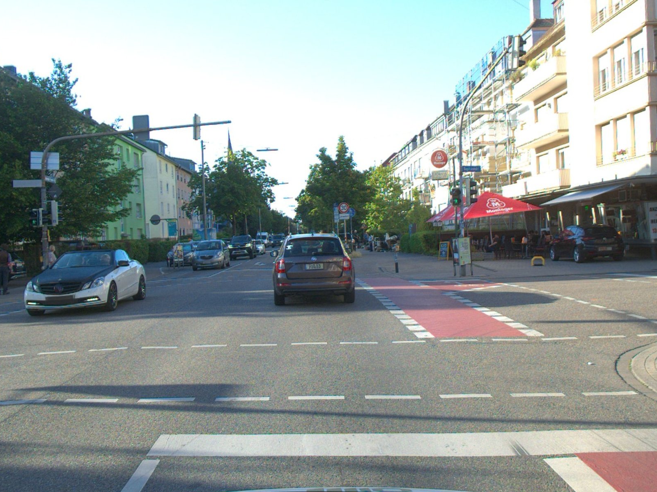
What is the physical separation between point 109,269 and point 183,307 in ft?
6.82

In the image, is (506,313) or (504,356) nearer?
(504,356)

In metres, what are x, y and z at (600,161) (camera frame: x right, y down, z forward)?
(11.69, -3.45, 28.54)

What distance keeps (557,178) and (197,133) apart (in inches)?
763

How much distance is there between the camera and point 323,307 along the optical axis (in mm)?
13281

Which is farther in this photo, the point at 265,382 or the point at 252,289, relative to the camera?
the point at 252,289

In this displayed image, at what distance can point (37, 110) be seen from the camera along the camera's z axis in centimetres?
3042

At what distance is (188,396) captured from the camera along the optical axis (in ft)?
20.8

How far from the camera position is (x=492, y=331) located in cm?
967

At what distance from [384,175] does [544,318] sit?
215ft

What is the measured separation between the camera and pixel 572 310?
1142 cm

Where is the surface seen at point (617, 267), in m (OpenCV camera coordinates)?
(9.72, 0.69, 22.39)

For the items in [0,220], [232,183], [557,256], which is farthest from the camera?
[232,183]

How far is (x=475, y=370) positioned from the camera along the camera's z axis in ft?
23.9

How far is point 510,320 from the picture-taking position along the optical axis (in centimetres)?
1085

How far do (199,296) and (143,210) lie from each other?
63.0m

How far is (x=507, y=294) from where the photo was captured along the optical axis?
1468 cm

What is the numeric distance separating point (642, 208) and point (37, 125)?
2661 centimetres

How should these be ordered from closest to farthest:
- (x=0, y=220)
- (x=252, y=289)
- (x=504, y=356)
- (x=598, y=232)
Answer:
(x=504, y=356) < (x=252, y=289) < (x=598, y=232) < (x=0, y=220)

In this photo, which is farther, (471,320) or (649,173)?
(649,173)

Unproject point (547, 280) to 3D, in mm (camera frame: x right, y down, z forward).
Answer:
(6059, 903, 18426)

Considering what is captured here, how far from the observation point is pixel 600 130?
28542 mm

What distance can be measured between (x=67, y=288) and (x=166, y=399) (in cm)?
896
